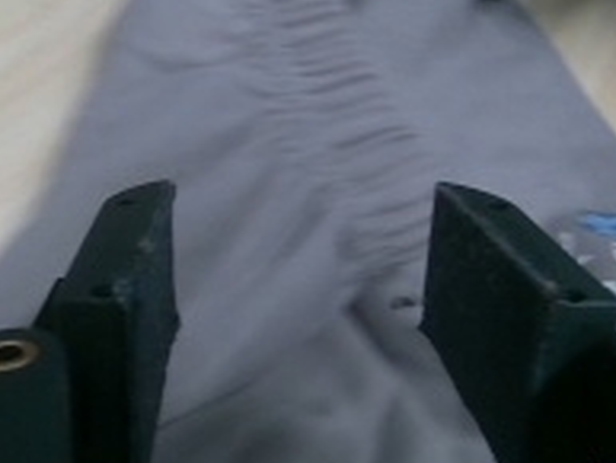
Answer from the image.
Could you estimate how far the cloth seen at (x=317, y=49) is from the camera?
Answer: Approximately 9.9 in.
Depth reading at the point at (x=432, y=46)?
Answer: Maybe 10.6 in.
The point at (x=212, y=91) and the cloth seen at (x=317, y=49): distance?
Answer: 1.8 in
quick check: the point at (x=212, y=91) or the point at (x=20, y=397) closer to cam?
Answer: The point at (x=20, y=397) is the nearer one.
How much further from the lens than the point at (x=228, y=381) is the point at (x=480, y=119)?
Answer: That's about 2.7 in.
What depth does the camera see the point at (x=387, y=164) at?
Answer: Around 9.1 in.
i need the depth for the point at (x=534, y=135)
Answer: Somewhere near 10.2 in.
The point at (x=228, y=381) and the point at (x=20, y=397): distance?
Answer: 5.1 in
